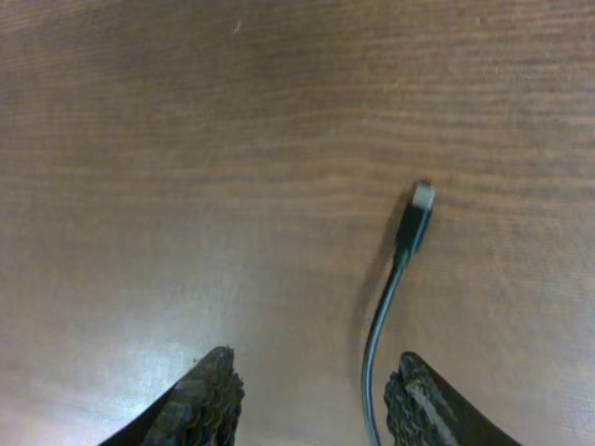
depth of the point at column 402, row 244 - 16.3cm
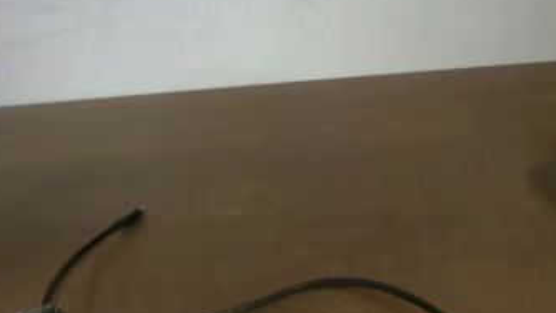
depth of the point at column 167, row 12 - 62.0cm
